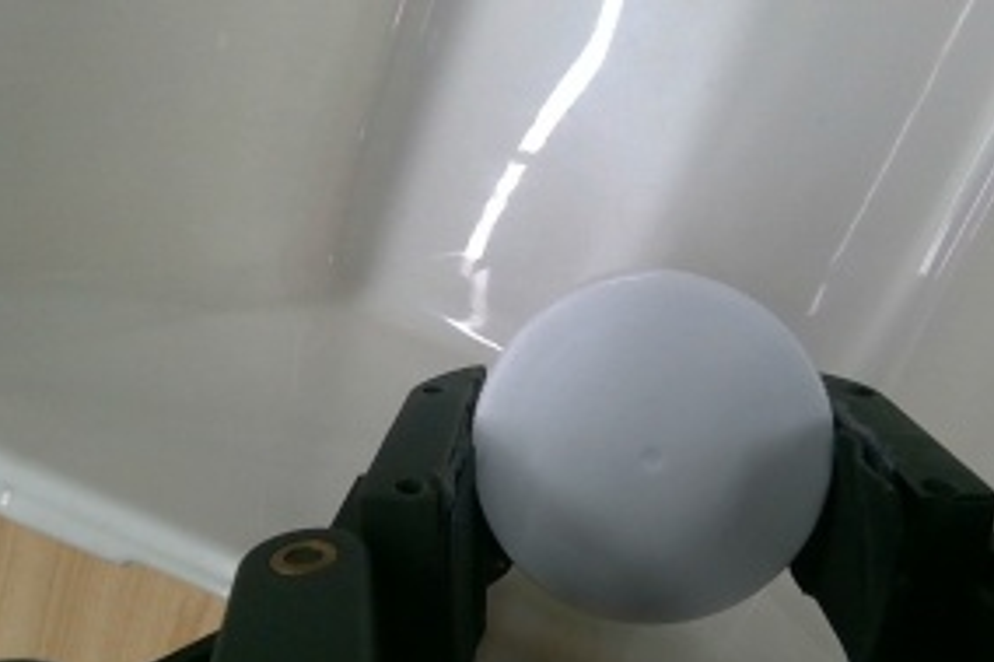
the white ball at 652,411 span across ... 42 millimetres.
the white ball at 652,411 distance from lens ... 89 millimetres.
